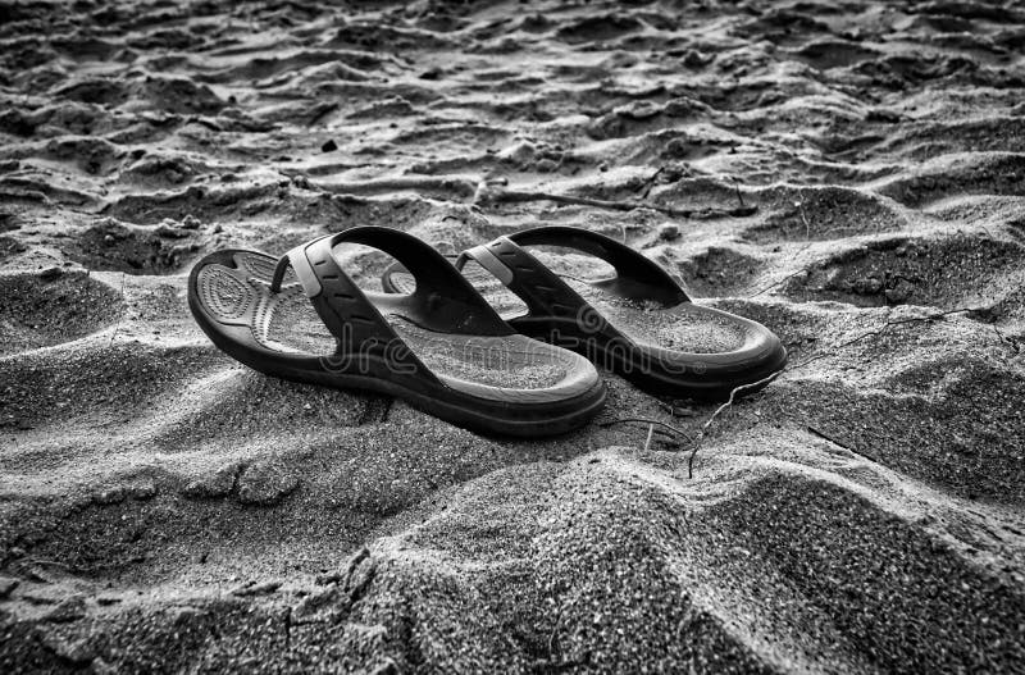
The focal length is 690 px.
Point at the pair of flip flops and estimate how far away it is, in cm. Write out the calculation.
Position in the image: (470, 329)
Endpoints: (188, 304), (783, 350)
Span in the image = sqrt((783 - 188)^2 + (350 - 304)^2) = 597 px
Real span: about 37.1 cm
Depth = focal length * real span / span in the image = 690 * 37.1 / 597 = 42.9 cm
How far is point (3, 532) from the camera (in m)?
0.303
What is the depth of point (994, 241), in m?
0.498
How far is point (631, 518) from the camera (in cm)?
29.9
